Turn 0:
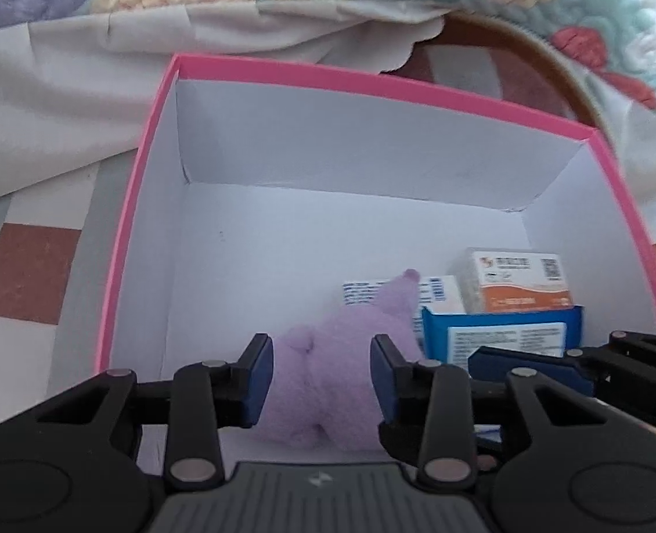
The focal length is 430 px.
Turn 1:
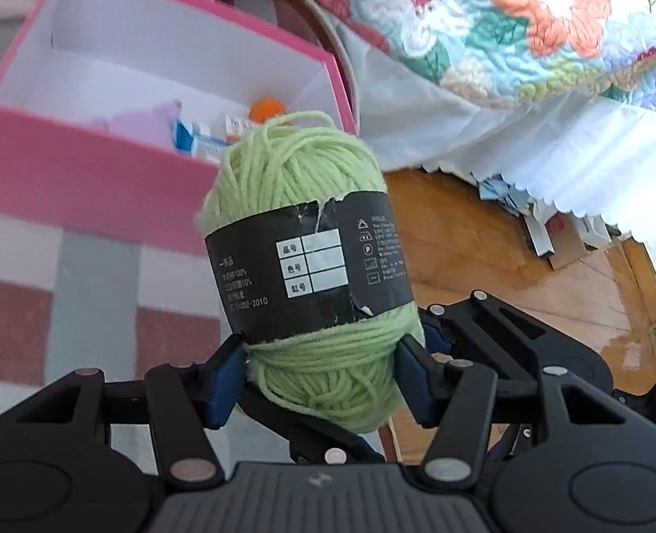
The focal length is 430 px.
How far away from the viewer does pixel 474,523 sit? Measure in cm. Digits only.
5.0
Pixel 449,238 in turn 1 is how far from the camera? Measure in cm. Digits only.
63.9
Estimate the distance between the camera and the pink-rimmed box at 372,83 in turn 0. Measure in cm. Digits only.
22.5
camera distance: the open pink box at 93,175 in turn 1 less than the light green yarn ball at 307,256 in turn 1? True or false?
False.
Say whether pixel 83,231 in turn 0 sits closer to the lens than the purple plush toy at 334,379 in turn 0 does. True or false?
False.
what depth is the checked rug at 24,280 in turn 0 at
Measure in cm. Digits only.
23.0
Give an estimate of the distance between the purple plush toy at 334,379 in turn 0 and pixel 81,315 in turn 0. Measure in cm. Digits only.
15.6
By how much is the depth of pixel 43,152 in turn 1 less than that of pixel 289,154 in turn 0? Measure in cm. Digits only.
6.6
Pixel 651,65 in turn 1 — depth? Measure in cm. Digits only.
48.7
